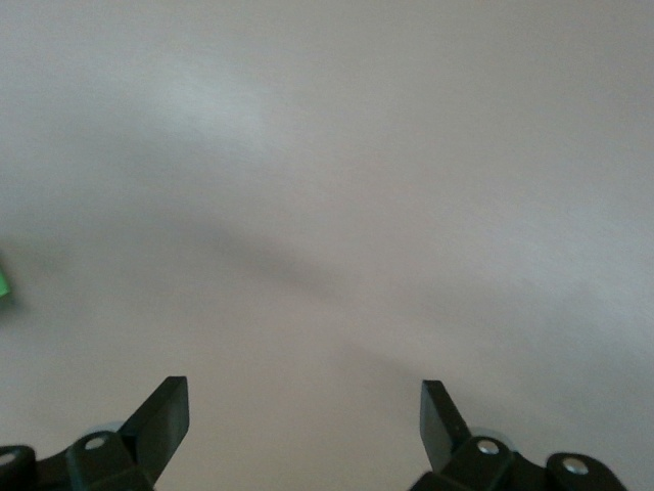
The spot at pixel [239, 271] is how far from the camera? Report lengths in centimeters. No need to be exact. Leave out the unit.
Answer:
32
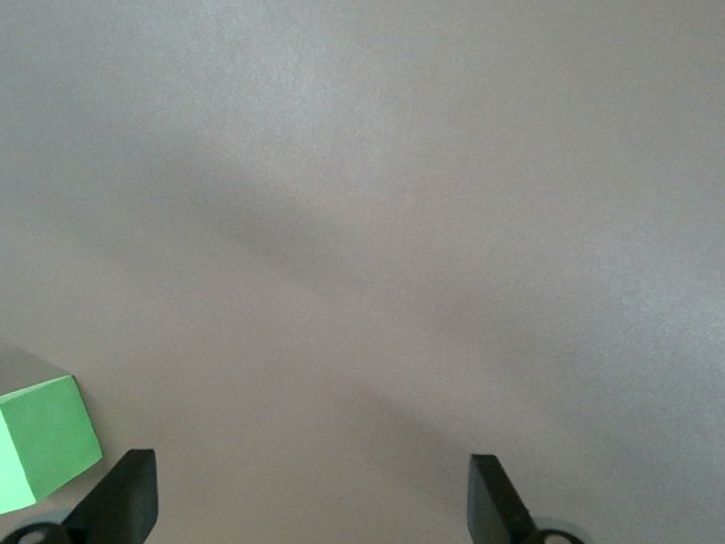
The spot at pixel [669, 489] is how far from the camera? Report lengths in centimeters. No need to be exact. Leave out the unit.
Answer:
30
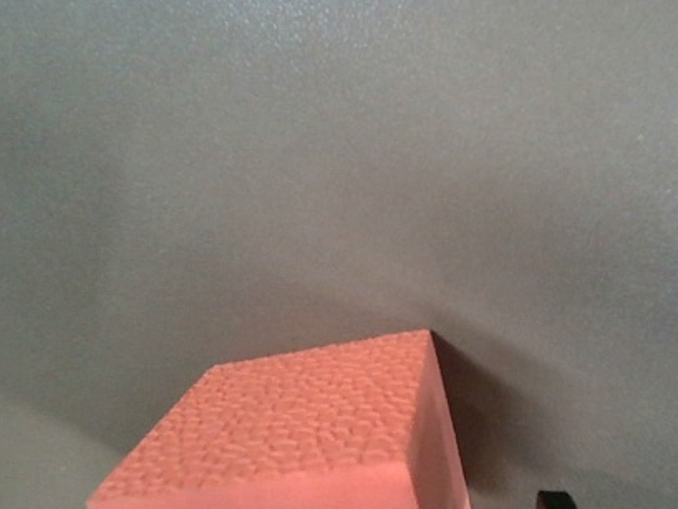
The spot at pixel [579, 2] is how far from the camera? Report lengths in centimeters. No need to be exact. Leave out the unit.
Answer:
13
